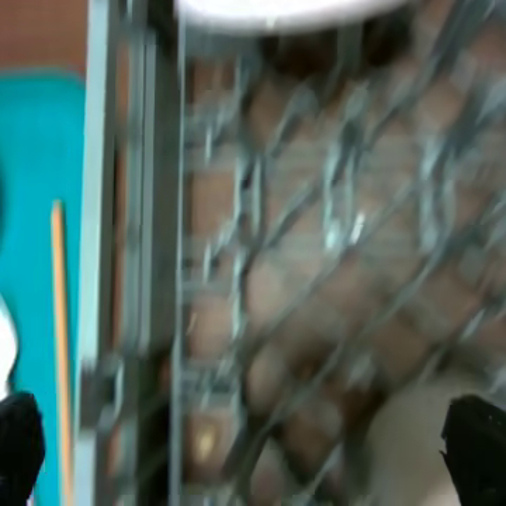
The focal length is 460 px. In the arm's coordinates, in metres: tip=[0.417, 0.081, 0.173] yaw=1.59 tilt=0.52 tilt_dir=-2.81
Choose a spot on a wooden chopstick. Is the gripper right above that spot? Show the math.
Wooden chopstick: pixel (58, 236)
Spot straight below the gripper: (295, 329)
Offset right in the image ≈ -0.154 m
Offset up in the image ≈ 0.056 m
Image right, in the arm's axes = (cos(yaw), sin(yaw)) = (cos(1.59), sin(1.59)) = (-0.019, 1.000)
Image up, in the arm's axes = (-sin(yaw), cos(yaw)) = (-1.000, -0.019)
Move = offset right × image right + offset up × image up = -0.154 × (-0.019, 1.000) + 0.056 × (-1.000, -0.019) = (-0.053, -0.155) m
New position = tip + move = (0.417, 0.081) + (-0.053, -0.155) = (0.364, -0.074) m
Length of the move = √((-0.053)² + (-0.155)²) = 0.164 m
Lined up (within 0.02 m)? 0.164 ≥ 0.02, so no
